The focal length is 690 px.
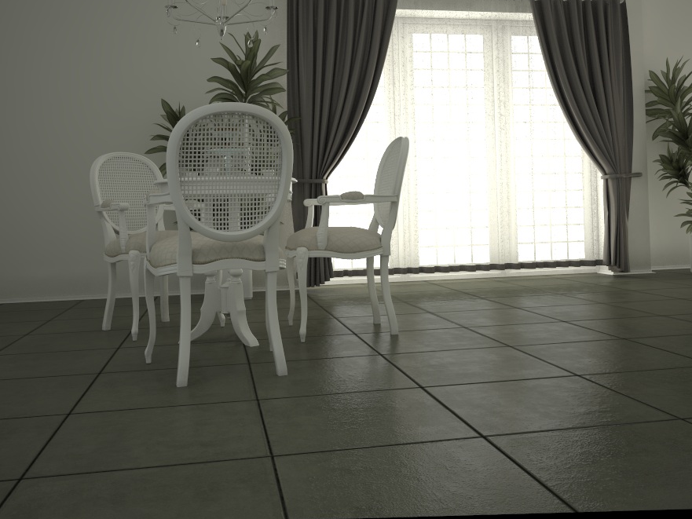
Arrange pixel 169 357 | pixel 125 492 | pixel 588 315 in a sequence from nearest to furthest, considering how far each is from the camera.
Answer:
pixel 125 492 < pixel 169 357 < pixel 588 315

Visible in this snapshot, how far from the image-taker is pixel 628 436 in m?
1.94

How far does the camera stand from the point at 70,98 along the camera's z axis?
5673 millimetres

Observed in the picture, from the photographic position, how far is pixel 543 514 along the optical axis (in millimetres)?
1702

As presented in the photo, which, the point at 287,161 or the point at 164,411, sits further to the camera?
the point at 287,161

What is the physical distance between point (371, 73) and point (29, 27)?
112 inches

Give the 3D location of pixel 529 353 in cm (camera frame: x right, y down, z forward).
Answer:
(80, 41, 308)

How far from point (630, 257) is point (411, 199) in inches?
89.2

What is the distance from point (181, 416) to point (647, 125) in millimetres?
6250

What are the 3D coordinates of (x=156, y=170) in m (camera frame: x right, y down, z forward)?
(-1.20, -0.56, 4.36)

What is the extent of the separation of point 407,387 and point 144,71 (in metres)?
4.28

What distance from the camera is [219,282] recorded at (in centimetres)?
406

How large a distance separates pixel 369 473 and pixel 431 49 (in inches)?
200

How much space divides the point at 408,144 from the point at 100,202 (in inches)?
72.2

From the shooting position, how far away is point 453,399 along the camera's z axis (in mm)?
2369

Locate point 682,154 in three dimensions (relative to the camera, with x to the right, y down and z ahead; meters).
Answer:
(3.17, -0.99, 6.48)

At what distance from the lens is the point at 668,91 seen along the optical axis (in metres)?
6.53

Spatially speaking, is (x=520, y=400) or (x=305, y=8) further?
(x=305, y=8)

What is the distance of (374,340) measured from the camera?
3513 millimetres

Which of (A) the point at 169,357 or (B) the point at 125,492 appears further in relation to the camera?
(A) the point at 169,357

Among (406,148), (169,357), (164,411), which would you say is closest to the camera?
(164,411)

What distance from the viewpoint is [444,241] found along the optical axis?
246 inches

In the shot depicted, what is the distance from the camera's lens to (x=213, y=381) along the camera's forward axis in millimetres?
2714
